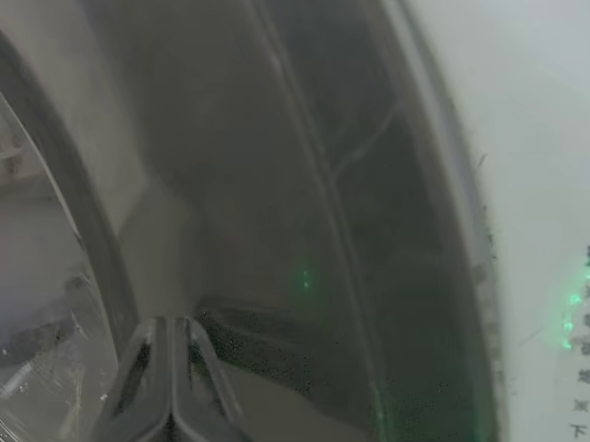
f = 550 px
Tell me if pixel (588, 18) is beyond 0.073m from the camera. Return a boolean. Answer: true
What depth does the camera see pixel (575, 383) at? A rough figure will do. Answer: Around 0.11m.
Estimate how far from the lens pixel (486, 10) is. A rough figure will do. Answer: Around 0.10m.
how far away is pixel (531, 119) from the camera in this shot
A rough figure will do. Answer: It's 0.10m away.
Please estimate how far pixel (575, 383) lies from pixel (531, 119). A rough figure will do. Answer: I'd say 0.05m.
